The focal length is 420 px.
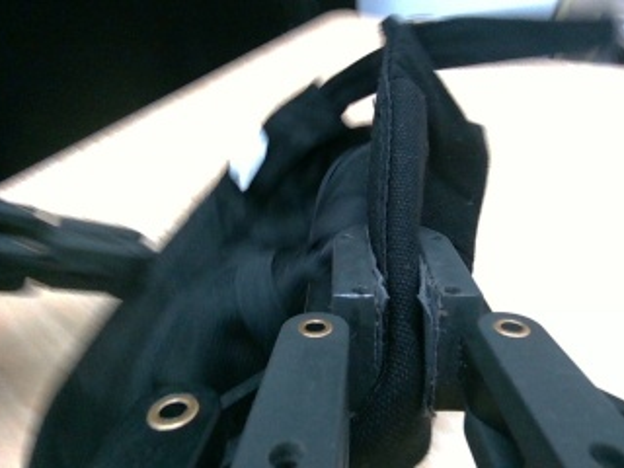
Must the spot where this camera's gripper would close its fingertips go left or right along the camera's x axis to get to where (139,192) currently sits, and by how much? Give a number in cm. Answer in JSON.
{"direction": "left", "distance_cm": 14.0}

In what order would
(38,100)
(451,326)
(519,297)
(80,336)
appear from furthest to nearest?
(38,100), (80,336), (519,297), (451,326)

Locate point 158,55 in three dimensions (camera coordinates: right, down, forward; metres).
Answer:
(-0.408, -0.480, 1.173)

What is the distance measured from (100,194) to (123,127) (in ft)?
0.303

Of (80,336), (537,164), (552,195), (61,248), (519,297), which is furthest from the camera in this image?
(537,164)

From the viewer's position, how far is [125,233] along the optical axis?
20.7 cm

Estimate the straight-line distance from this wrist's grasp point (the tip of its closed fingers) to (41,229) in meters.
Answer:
0.152

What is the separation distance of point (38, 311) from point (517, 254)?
0.264 m

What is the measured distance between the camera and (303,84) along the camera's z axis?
397mm

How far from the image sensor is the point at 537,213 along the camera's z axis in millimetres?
241

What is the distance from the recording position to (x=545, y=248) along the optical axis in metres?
0.221

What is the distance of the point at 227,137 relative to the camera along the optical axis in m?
0.346

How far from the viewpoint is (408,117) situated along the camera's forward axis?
0.341ft

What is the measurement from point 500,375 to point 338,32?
1.607 feet

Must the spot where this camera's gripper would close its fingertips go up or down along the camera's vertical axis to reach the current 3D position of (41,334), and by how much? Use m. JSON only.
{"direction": "down", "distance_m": 0.044}

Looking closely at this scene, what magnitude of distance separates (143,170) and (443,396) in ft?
0.988

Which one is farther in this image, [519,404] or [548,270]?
[548,270]

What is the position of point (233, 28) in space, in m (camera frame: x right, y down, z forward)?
(-0.232, -0.614, 1.284)

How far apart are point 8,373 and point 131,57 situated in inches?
42.99

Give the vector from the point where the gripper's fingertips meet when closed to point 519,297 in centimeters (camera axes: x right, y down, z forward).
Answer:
(8.5, 2.3, 9.1)

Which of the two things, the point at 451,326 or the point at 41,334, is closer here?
the point at 451,326

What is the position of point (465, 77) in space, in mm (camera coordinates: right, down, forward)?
(139, -142, 371)

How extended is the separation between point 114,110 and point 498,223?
1140mm

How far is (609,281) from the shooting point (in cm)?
20.0

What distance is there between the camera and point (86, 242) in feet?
0.607

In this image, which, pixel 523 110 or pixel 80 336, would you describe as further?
pixel 523 110

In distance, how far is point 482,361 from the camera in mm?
64
